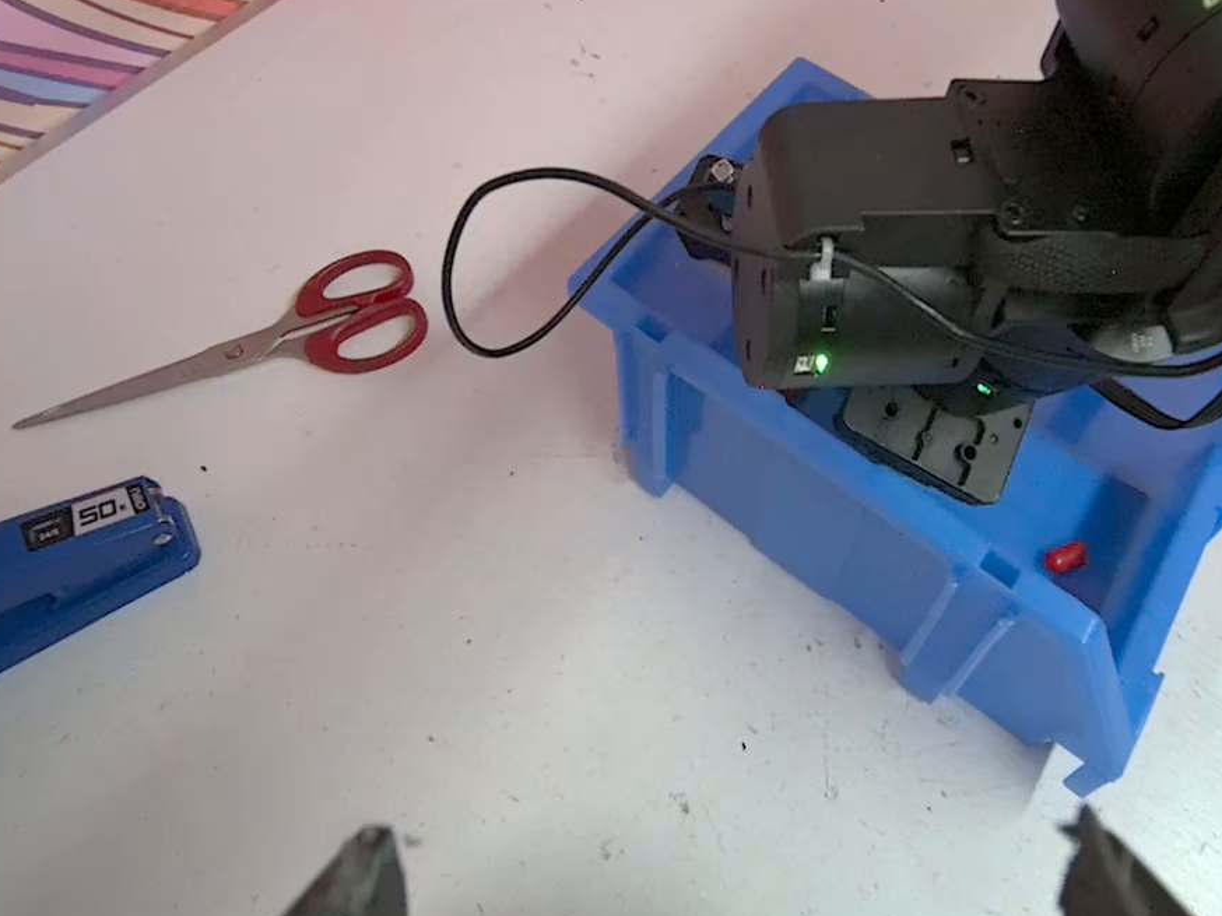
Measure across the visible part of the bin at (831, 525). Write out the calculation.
True span ~ 22.3 cm
Edge pixels: (616, 369), (1182, 605)
Span in the image = sqrt((1182 - 616)**2 + (605 - 369)**2) = 613 px
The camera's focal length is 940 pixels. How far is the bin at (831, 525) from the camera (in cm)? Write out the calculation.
Distance = focal length * true span / span in the image = 940 * 22.3 / 613 = 34.2 cm
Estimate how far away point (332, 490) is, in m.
0.410
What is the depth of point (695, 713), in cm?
36.5
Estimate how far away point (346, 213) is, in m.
0.498
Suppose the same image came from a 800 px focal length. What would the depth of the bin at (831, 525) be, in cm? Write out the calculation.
Distance = focal length * true span / span in the image = 800 * 22.3 / 613 = 29.1 cm
